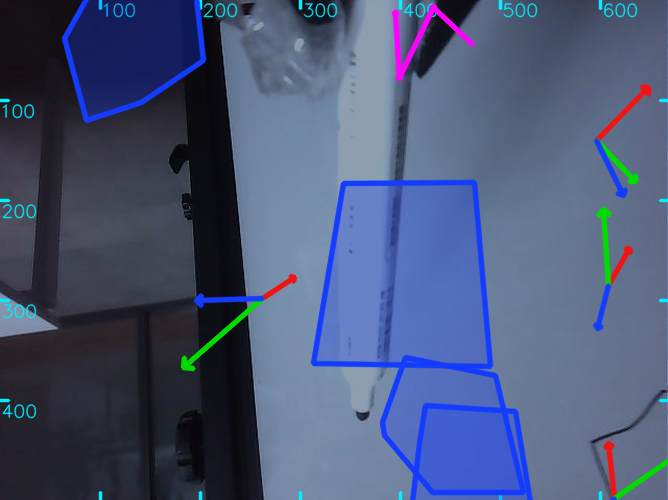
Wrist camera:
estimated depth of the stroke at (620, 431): 343 millimeters.
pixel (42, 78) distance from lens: 1442 millimeters.
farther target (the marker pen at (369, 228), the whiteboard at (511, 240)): The whiteboard.
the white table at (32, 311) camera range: 970 millimeters.
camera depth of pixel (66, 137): 1663 millimeters.
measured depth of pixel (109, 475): 2681 millimeters.
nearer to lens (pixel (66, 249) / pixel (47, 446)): Pixel (66, 249).
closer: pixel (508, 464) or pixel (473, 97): Pixel (508, 464).
